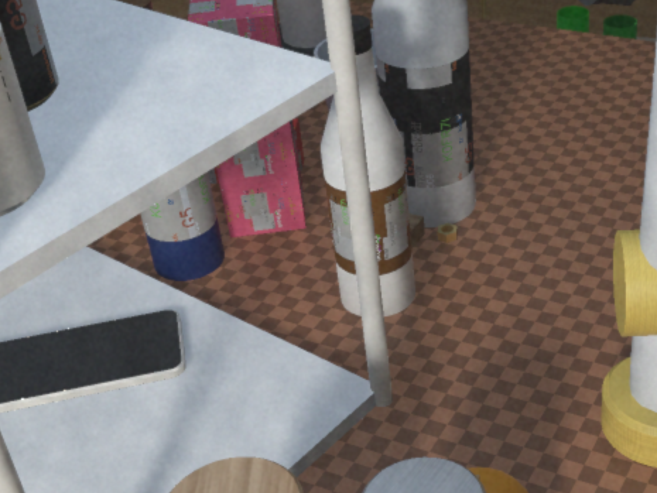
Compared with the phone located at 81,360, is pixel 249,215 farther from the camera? Yes.
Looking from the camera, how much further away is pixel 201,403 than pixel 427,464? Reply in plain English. The extra depth of pixel 201,403 over pixel 427,464 is 23.6 cm.
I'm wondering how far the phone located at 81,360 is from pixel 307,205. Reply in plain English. The straight-line distance between pixel 307,205 and the phone located at 81,360 is 27.2 cm.
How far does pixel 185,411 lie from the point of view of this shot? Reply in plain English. Pixel 185,411 lies at roughly 79.0 cm from the camera.
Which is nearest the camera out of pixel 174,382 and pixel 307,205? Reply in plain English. Measured from the camera, the closer of pixel 174,382 and pixel 307,205 is pixel 174,382.
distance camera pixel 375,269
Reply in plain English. The depth of pixel 375,269 is 72.3 cm.
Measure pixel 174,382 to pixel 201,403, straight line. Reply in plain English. Measured in 3D, the distance from pixel 174,382 to pixel 201,403 is 3.4 cm.
